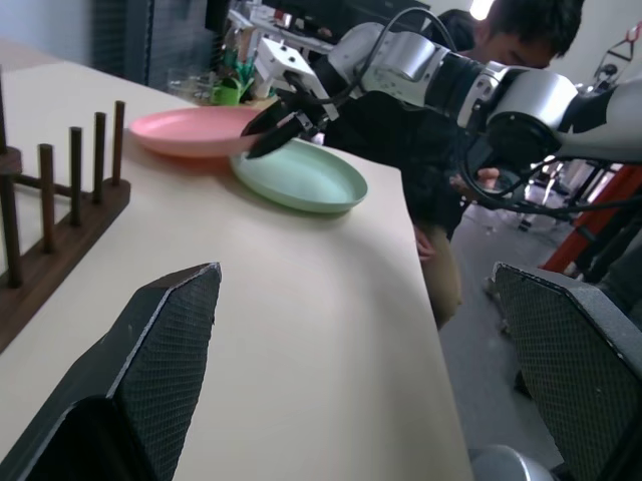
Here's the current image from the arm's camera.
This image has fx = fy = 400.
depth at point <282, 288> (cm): 35
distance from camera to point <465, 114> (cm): 39
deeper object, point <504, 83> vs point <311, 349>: point <504, 83>
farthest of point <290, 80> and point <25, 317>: point <290, 80>
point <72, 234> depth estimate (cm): 30
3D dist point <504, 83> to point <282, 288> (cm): 28
